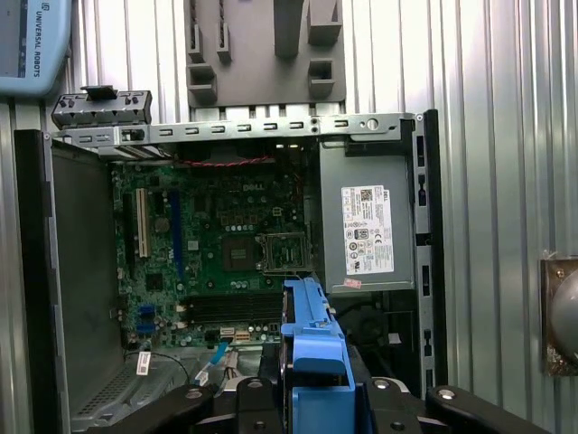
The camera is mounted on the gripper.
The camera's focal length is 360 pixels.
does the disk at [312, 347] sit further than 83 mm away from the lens yes
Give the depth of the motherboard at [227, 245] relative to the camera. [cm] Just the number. 45.6
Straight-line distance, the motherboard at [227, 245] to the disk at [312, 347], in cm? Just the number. 34.5
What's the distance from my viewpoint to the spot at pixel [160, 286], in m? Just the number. 0.455
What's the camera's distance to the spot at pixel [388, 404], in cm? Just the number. 10.0
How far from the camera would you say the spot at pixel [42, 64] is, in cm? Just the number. 43.5
